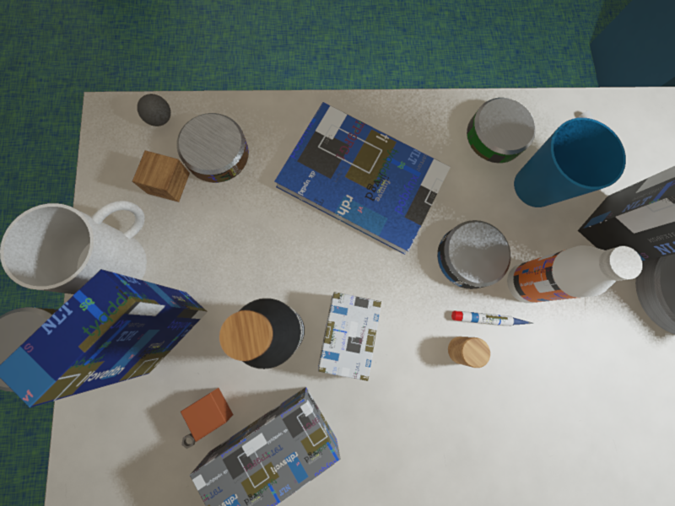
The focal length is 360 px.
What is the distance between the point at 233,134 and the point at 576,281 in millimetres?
423

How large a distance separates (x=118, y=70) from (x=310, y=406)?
157.6 cm

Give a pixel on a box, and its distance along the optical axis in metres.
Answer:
[349,336], 0.401 metres

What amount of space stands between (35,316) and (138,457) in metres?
0.198

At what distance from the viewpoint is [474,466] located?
0.427 m

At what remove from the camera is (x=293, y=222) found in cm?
47.4

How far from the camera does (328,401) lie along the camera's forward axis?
0.432 m

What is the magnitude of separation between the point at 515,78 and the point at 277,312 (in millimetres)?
1640

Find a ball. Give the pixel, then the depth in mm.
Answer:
(153, 110), 455 mm

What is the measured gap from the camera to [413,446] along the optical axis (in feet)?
1.402

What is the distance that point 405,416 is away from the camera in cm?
43.4

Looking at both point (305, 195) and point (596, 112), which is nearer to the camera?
point (305, 195)

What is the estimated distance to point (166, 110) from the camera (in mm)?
467

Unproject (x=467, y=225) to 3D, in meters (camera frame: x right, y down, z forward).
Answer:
(0.163, -0.034, 0.450)

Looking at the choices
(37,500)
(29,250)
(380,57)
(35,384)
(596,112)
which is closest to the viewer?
(35,384)

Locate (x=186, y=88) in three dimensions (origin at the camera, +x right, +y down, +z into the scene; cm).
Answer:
(-58.9, -63.8, 139.8)

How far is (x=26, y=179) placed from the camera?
1.289m

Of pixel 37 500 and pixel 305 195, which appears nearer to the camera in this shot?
pixel 305 195

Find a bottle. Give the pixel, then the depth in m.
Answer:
(572, 273), 0.360 m

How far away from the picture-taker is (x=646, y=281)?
46.5cm
